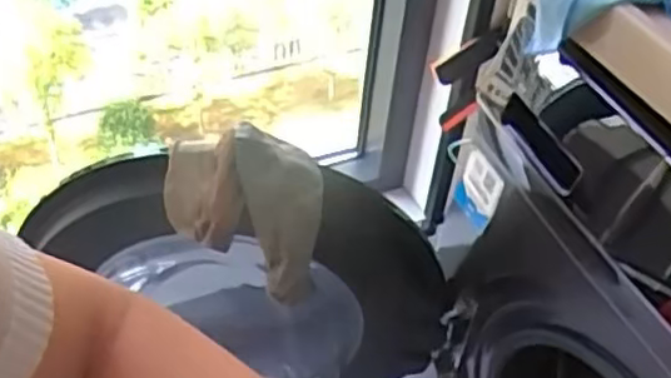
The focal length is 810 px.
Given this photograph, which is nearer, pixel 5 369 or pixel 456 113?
pixel 5 369

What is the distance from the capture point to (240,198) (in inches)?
30.41

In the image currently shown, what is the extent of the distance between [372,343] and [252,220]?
0.26 m

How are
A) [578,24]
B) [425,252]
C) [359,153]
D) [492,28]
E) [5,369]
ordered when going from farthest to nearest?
[359,153] > [492,28] > [425,252] > [578,24] > [5,369]

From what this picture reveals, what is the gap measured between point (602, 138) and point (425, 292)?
0.36m

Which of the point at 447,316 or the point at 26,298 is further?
the point at 447,316

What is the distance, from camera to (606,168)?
1115 mm

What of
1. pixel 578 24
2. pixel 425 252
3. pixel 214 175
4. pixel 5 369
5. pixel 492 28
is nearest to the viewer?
pixel 5 369

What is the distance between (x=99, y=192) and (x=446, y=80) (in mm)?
553

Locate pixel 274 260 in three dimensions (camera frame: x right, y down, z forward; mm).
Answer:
(-59, 70, 784)

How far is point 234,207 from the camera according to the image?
782 millimetres

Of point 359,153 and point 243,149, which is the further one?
point 359,153

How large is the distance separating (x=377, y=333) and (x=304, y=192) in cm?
25.0

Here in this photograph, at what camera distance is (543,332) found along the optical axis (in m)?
0.82

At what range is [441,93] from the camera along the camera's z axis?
120.4 centimetres

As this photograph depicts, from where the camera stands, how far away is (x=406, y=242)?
87.1 cm

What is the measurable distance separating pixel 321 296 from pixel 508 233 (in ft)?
0.68

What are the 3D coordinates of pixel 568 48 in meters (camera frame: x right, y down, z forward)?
(0.185, -0.112, 0.675)

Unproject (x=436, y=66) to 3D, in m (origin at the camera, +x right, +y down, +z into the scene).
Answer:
(0.138, -0.169, 1.154)

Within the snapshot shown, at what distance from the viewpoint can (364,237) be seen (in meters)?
0.86

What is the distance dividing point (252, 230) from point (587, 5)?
36.6 cm

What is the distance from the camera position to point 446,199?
1257 mm

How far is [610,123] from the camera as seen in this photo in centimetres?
108.2
